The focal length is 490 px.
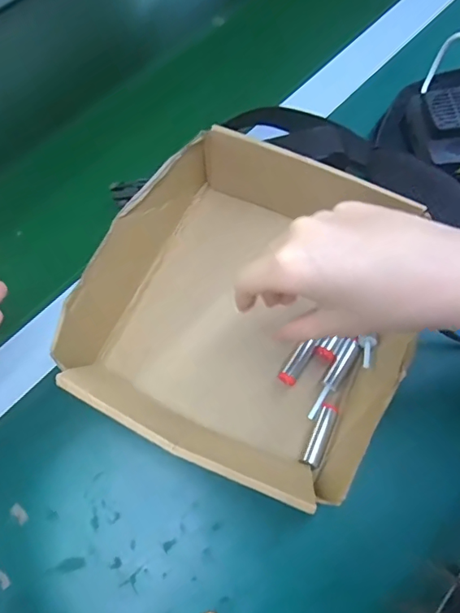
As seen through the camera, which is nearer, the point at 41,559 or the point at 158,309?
the point at 41,559

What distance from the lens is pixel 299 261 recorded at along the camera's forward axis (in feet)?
0.785

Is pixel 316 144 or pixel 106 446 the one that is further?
pixel 316 144

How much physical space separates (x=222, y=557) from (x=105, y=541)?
77 mm

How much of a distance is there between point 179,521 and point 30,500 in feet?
0.333

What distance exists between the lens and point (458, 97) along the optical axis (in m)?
0.404

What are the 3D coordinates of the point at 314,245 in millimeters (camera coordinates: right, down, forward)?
(42, -30, 238)

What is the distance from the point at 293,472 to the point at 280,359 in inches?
3.46

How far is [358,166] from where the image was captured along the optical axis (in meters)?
0.417

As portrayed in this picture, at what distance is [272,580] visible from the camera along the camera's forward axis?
12.48 inches

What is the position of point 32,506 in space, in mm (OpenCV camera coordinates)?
(-133, 134, 326)

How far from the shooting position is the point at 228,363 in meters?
0.371

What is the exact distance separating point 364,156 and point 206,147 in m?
0.140

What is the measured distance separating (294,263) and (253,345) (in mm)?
143

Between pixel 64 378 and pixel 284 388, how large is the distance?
158 mm

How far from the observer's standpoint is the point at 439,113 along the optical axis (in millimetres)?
403

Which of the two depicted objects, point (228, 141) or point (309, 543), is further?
point (228, 141)

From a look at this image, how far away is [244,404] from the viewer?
36.0 centimetres

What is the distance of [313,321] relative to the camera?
0.903ft

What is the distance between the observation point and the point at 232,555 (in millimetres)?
320

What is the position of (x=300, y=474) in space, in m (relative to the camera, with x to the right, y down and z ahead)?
(0.044, 0.106, 0.306)
